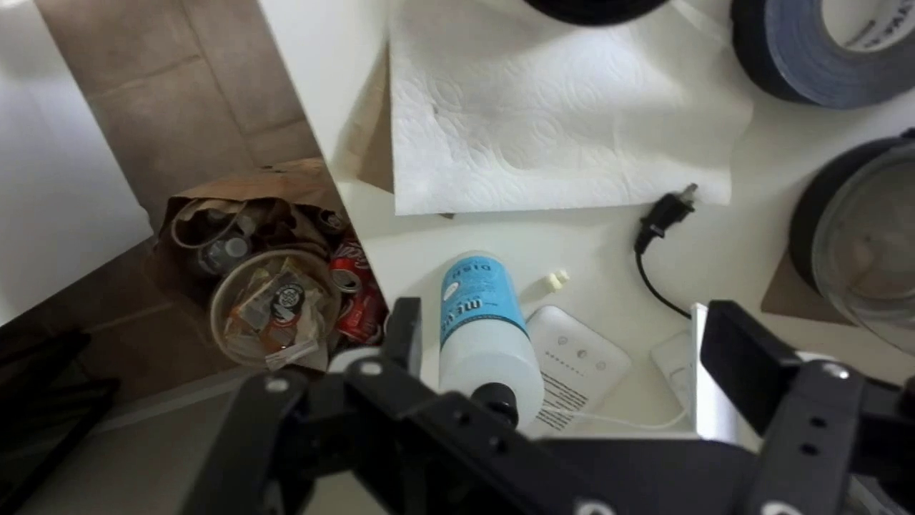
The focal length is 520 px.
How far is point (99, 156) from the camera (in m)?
1.041
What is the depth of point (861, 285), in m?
0.387
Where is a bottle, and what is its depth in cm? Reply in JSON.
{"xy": [487, 360], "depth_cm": 29.9}
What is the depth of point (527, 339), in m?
0.336
